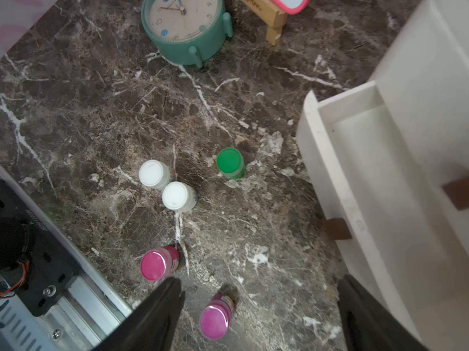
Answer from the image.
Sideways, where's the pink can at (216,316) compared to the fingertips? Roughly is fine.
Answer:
4 cm to the left
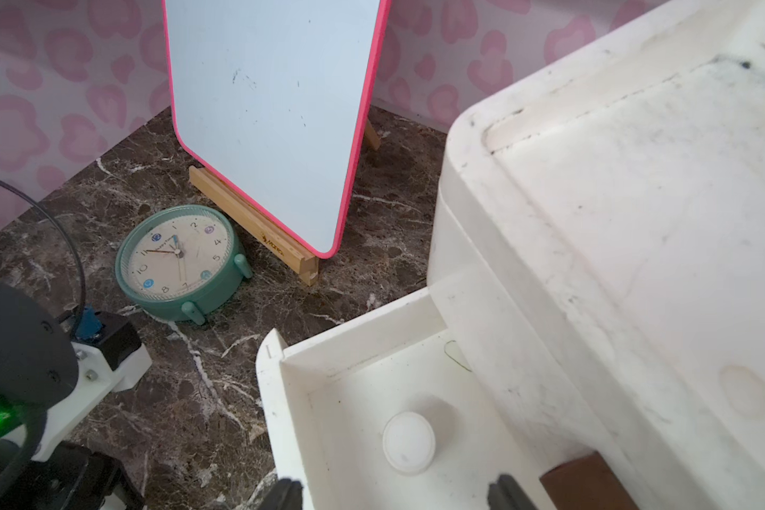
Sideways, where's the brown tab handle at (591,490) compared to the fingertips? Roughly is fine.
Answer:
7 cm to the right
